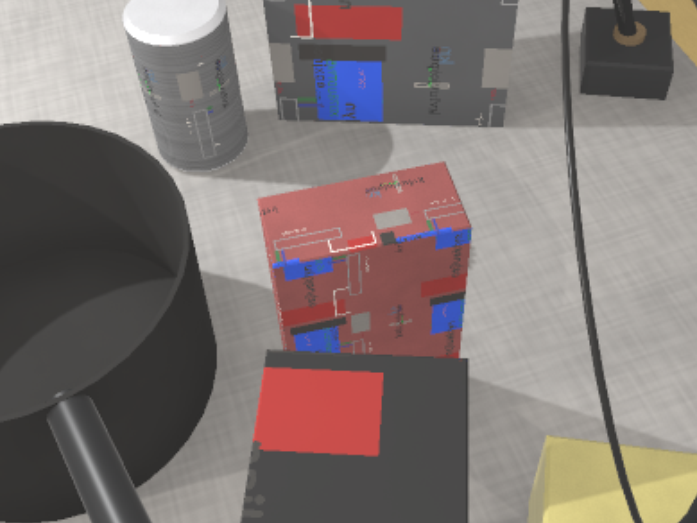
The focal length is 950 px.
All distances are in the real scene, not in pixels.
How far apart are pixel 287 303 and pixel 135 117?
0.349 metres

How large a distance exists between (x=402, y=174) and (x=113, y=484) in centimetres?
18.3

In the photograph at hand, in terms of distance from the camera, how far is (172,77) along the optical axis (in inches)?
23.74

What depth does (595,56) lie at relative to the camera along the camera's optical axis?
689 millimetres

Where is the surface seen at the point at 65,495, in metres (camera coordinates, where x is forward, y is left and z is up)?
(0.499, 0.149, -0.123)

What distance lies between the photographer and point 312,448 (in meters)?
0.307

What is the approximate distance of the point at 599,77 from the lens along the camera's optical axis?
0.694 m

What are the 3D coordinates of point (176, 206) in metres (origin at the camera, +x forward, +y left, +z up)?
(0.524, 0.095, 0.030)

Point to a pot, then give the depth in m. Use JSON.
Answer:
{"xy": [20, 319], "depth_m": 0.599}

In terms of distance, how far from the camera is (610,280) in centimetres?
60.5

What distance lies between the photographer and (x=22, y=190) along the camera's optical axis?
1.923 ft

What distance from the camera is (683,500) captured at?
0.429 metres

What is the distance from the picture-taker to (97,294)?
60.9 centimetres
